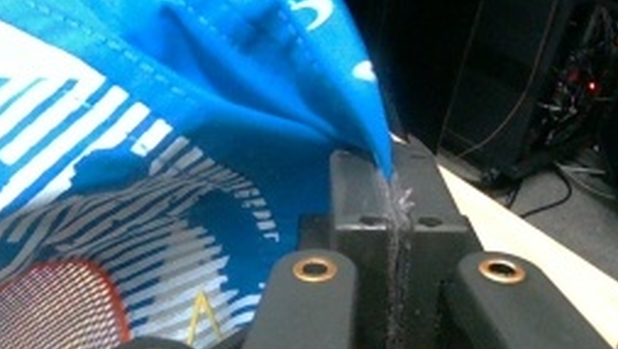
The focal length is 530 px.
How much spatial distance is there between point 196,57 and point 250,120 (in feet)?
0.10

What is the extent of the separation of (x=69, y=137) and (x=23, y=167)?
0.01 m

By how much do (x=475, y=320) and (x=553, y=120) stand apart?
6.648 feet

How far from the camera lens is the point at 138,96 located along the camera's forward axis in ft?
0.39

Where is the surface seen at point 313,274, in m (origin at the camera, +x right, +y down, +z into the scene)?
(0.001, 0.014, 0.076)

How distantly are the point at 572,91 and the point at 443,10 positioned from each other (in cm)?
66.5

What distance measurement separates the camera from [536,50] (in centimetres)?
151.6

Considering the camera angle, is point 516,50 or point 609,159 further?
point 609,159

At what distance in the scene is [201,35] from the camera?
124 millimetres

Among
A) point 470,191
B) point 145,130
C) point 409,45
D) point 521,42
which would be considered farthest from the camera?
point 409,45

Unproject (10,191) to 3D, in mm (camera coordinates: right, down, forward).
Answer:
(-61, 3, 110)

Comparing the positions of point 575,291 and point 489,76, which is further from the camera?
point 489,76

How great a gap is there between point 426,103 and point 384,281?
175.2 centimetres

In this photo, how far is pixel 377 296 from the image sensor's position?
83mm

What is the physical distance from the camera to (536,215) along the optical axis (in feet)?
5.80

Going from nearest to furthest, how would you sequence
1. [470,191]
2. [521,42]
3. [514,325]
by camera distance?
[514,325] < [470,191] < [521,42]

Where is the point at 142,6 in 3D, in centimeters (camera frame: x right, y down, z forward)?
(-3.8, -3.8, 12.1)

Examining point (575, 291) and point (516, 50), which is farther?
point (516, 50)

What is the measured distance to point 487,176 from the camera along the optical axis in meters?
1.87

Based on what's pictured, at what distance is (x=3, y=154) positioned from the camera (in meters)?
0.11

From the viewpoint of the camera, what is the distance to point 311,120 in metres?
0.11

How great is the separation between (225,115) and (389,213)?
0.04 meters

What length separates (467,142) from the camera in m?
1.82
